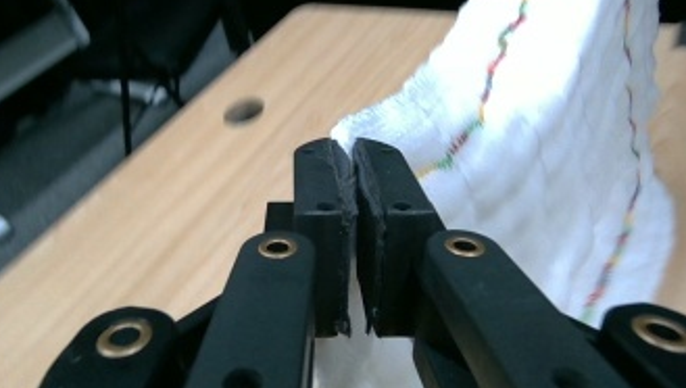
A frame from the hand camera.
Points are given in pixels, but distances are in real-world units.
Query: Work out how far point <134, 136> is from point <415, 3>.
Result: 110.8 cm
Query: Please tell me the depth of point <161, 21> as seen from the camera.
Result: 132.6 cm
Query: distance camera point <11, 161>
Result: 176.6 cm
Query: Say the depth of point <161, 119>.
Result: 167.7 cm
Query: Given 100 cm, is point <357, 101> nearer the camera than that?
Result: yes
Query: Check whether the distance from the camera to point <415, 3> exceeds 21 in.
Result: yes
